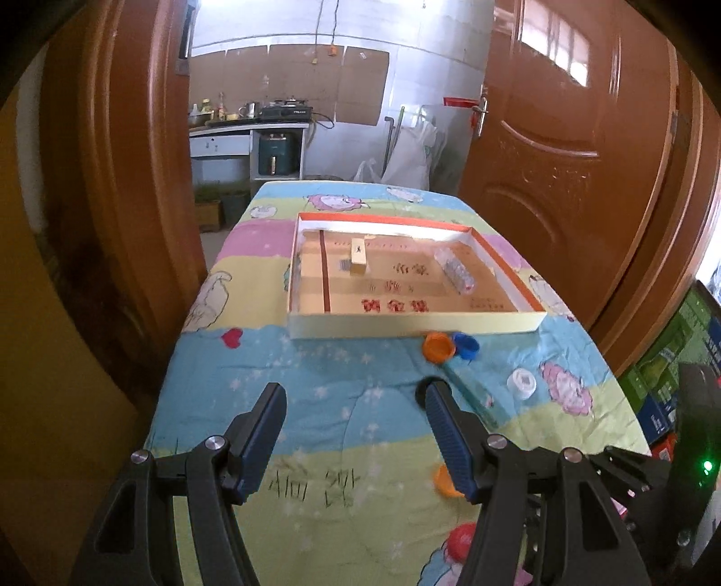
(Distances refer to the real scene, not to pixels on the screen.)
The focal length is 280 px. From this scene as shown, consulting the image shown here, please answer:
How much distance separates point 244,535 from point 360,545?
0.074 m

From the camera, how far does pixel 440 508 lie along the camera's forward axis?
153 mm

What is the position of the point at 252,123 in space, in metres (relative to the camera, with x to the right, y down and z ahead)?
(-0.620, -1.124, 1.253)

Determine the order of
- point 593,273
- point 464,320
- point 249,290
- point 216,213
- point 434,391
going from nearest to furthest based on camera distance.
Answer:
point 434,391 → point 464,320 → point 249,290 → point 593,273 → point 216,213

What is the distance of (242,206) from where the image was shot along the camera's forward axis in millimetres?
1667

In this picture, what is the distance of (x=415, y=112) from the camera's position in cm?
173.0

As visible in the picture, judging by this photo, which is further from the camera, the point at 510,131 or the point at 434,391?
the point at 510,131

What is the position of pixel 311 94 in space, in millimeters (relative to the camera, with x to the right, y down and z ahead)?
(-346, -1636, 1549)

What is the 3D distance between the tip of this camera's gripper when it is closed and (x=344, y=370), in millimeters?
105

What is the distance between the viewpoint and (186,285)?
259 mm

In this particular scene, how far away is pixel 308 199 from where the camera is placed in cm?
54.2

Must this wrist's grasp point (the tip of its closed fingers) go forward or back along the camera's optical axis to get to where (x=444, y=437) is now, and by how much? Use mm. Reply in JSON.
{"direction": "back", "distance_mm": 39}

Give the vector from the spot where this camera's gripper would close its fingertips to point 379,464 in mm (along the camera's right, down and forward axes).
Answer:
(15, 72, 46)

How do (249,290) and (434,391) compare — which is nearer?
(434,391)

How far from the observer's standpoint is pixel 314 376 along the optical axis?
226 mm

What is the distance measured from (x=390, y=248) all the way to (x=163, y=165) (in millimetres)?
316

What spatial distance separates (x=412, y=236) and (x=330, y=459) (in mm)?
372

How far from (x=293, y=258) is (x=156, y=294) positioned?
15.8cm

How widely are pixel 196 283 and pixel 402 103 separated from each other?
2.200m

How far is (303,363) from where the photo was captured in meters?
0.234

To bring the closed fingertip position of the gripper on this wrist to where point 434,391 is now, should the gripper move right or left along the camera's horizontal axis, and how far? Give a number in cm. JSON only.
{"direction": "right", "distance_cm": 3.2}

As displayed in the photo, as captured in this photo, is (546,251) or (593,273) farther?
(546,251)

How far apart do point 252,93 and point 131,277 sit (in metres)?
2.160

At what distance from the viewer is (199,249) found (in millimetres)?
290

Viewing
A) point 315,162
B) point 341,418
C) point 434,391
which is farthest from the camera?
point 315,162

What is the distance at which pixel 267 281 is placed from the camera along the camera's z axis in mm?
309

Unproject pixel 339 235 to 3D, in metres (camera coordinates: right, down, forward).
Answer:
(-0.029, -0.122, 0.411)
